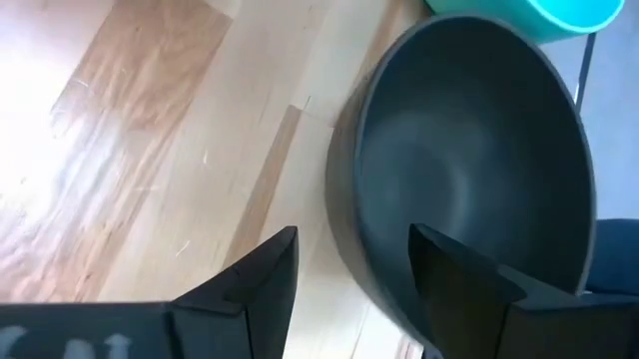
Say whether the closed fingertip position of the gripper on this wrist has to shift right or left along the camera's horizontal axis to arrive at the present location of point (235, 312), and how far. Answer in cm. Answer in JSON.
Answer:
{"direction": "left", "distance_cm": 2.5}

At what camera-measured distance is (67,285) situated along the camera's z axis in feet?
0.428

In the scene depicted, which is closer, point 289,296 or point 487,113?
point 289,296

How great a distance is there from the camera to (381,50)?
205 millimetres

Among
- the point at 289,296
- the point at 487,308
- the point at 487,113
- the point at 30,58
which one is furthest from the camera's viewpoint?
the point at 487,113

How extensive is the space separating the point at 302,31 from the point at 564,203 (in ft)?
0.549

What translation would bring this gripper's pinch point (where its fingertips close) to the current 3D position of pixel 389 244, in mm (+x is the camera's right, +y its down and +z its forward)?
(26, 14, 61)

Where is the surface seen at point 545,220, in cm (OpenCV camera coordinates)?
(11.8, 2.0, 16.9)

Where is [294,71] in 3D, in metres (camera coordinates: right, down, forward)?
(-0.016, -0.062, 0.178)

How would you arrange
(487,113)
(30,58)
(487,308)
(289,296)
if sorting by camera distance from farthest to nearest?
(487,113) > (30,58) > (289,296) > (487,308)

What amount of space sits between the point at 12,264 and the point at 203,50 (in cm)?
12.0

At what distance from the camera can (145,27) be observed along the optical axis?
0.148 metres

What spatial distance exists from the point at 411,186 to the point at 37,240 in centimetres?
17.4

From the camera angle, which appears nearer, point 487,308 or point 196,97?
point 487,308

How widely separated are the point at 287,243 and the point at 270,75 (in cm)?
11.3

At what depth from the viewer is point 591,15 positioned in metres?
0.188

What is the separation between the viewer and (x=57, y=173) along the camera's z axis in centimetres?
13.1

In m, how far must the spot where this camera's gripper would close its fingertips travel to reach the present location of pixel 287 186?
0.072

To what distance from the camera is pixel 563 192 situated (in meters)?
0.165

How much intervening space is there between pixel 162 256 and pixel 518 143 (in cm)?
19.2

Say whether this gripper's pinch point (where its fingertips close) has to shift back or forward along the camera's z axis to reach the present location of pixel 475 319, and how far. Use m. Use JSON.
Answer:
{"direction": "back", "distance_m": 0.042}

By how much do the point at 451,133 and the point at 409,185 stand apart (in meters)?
0.039

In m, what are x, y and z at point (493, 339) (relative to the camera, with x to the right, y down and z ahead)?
(0.033, 0.030, 0.062)

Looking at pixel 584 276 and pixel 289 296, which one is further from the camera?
pixel 584 276

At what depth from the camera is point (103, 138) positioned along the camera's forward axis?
0.138 m

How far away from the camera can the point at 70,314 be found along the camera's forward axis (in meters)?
0.035

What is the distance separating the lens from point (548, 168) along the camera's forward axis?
17.0cm
